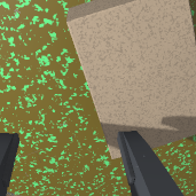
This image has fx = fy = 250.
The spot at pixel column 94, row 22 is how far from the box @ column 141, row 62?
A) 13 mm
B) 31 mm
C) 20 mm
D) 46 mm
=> B
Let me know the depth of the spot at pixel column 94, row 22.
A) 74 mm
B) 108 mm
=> B
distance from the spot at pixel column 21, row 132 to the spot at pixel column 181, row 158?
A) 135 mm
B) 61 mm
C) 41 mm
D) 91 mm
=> A
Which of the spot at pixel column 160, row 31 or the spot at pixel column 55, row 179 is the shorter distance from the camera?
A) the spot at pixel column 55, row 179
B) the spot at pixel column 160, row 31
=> B
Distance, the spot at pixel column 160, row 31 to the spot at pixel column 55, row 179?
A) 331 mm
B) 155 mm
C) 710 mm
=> B
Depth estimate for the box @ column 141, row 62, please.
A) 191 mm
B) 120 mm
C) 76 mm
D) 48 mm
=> B
